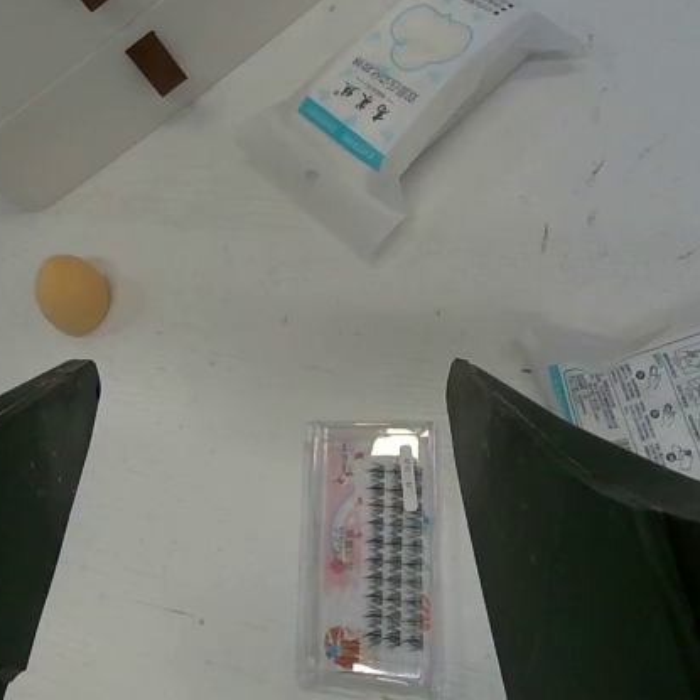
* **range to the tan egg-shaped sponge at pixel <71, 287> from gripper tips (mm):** 256
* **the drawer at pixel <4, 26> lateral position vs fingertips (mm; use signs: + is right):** -142
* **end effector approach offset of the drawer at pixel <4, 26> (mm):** 231
